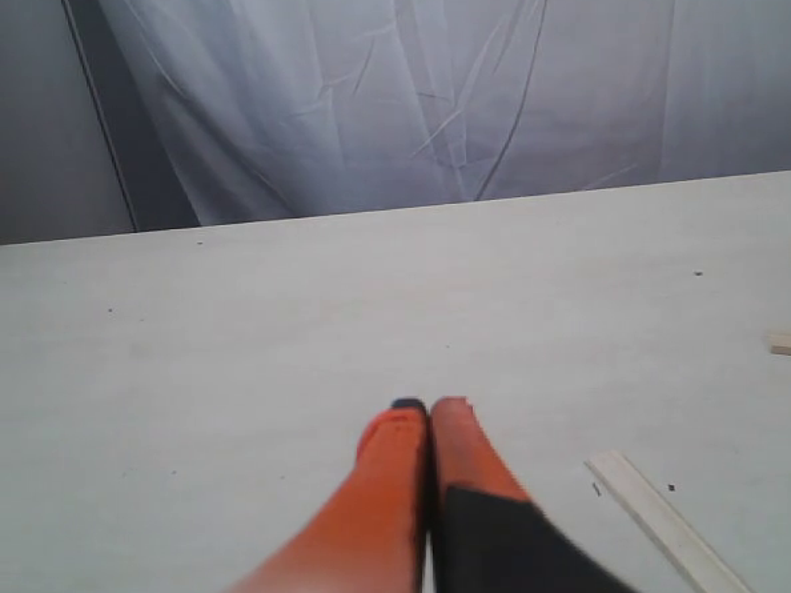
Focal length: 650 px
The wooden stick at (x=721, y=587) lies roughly two hundred fifty-two millimetres from the fingertips.
